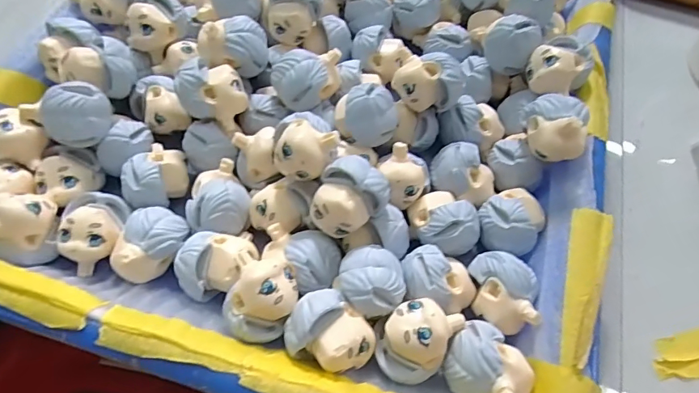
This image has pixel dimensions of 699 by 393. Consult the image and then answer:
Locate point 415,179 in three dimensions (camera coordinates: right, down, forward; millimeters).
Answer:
(25, -6, 170)

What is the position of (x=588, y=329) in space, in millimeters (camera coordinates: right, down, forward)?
(73, 40, 137)

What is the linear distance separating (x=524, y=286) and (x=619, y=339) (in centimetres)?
4.9

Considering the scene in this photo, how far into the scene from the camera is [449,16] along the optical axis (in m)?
0.23

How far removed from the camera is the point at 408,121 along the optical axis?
18.8cm

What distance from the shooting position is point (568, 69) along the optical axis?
0.583 ft

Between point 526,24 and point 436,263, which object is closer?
point 436,263

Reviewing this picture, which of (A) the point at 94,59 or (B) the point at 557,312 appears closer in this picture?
(B) the point at 557,312

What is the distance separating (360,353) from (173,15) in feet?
0.53

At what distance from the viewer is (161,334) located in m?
0.14

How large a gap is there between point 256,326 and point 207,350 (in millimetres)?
18

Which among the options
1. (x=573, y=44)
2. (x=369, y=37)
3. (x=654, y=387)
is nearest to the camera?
(x=654, y=387)

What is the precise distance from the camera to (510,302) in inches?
5.92

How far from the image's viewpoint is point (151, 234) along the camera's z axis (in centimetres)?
15.8

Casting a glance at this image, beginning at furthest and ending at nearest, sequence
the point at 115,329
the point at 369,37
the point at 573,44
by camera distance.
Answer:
1. the point at 369,37
2. the point at 573,44
3. the point at 115,329

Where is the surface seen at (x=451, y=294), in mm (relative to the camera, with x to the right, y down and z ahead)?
(35, 33, 153)

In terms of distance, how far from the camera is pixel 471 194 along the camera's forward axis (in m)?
0.18

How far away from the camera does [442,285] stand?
0.500 ft

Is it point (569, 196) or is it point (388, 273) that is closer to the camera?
point (388, 273)

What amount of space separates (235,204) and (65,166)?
6.7 cm

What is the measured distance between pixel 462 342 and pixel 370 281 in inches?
1.37

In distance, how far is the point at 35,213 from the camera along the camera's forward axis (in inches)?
6.08

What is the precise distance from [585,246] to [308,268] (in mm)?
95
